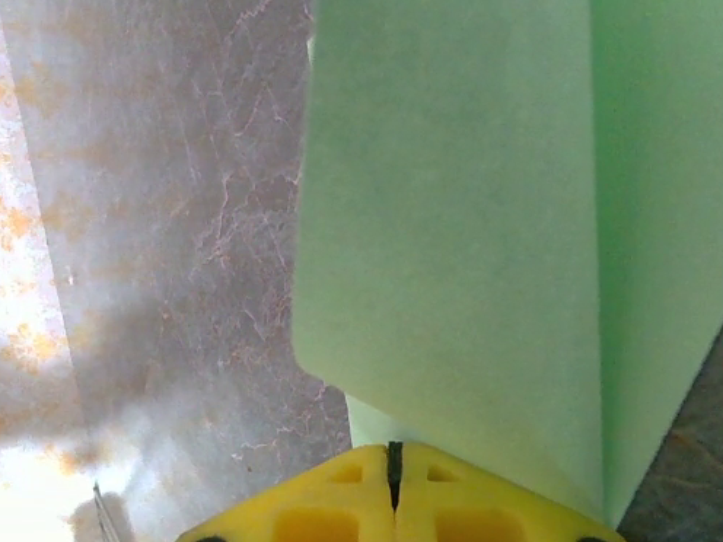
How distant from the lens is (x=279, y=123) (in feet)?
0.385

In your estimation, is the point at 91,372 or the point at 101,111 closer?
the point at 101,111

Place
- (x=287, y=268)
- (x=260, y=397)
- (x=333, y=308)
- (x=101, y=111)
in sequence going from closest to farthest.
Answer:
1. (x=333, y=308)
2. (x=287, y=268)
3. (x=260, y=397)
4. (x=101, y=111)

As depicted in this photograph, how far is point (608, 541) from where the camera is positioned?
62 millimetres

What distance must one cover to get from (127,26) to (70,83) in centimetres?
13.7

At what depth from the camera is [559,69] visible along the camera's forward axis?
2.33 inches

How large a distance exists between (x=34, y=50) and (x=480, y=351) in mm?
448

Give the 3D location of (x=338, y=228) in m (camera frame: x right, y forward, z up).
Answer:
(-0.004, 0.099, 0.007)

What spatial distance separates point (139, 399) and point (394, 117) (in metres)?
0.283

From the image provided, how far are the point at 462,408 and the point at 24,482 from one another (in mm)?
728

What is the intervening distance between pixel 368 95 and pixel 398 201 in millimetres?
17

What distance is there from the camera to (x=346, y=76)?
0.295ft

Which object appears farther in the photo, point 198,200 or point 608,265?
point 198,200

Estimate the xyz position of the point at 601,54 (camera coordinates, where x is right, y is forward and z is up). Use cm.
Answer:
(2.4, 5.5, 2.2)

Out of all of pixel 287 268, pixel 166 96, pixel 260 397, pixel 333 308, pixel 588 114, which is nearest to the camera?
pixel 588 114

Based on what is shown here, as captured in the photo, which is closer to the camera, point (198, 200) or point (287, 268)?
point (287, 268)

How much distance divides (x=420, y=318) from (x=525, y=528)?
32 mm

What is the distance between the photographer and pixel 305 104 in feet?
0.351

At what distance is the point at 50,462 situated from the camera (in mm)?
670

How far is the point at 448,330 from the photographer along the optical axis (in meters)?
0.081

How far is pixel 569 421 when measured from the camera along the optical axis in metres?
0.067

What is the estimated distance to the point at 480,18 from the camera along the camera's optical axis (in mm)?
67

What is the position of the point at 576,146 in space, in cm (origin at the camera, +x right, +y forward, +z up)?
(2.3, 5.9, 1.3)
